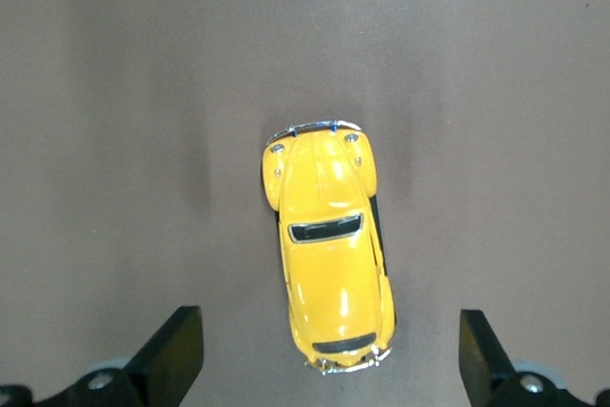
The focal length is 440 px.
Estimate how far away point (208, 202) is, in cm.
19.7
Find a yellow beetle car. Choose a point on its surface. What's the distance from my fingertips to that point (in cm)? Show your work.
Where the fingertips would meet: pixel (335, 318), depth ≈ 16.4 cm
Yellow beetle car: pixel (319, 168), depth ≈ 17.6 cm
Forward = object depth − fingertip depth = 17.6 − 16.4 = 1.2 cm
Right of the fingertips ≈ -0.7 cm
Down from the fingertips ≈ -5.6 cm
Distance = √(forward² + right² + down²) = √(1.2² + (-0.7)² + (-5.6)²) = 5.8 cm
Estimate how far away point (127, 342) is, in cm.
19.9
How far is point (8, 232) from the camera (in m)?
0.19
